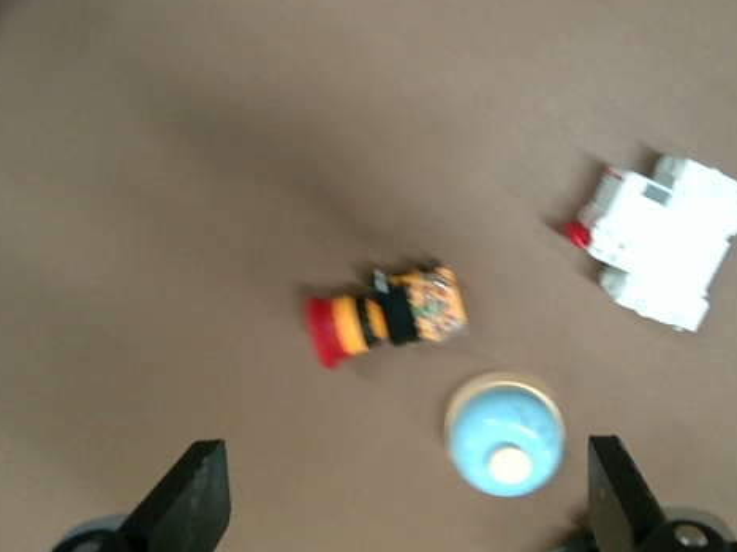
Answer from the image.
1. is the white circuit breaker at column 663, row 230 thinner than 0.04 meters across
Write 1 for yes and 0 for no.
0
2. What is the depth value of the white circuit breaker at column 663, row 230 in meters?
0.292 meters
